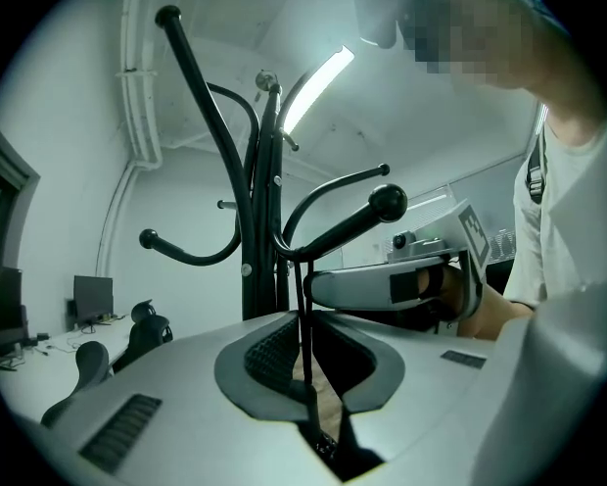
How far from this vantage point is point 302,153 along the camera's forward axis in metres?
2.719

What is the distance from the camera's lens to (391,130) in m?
2.039

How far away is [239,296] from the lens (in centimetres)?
208.6

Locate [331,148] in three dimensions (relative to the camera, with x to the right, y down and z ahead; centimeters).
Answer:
(55.3, -187.4, 259.6)

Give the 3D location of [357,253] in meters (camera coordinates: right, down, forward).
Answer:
(1.112, 0.213, 2.918)

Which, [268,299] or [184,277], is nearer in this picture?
[268,299]

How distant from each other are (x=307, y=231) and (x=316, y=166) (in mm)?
1478

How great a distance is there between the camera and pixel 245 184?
0.131 meters

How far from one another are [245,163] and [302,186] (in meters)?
3.319

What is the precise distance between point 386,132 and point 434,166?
1.055 m

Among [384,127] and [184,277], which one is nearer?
[184,277]

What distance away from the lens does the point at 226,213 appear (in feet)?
7.275

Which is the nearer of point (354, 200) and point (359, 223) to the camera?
point (359, 223)

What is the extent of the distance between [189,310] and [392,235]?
132.04 inches

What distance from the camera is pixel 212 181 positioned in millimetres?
2152

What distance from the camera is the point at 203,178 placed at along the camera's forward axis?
206.0cm

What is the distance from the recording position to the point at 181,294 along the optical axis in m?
1.627

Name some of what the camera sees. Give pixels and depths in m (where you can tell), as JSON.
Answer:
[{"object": "thin black umbrella strap", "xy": [304, 314]}, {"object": "black coat stand", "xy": [256, 235], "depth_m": 0.144}, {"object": "monitor", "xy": [92, 297]}]
